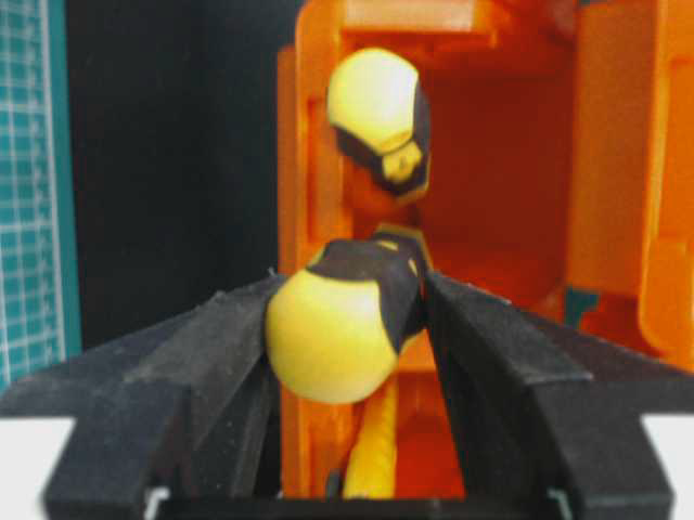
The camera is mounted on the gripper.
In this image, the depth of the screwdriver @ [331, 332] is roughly 13 cm.
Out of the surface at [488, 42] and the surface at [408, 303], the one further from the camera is the surface at [488, 42].
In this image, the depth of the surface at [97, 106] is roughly 31 cm.
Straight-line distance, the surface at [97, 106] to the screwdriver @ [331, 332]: 23 cm.
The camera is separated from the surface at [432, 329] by 14 cm.
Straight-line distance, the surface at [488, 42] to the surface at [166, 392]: 18 cm.
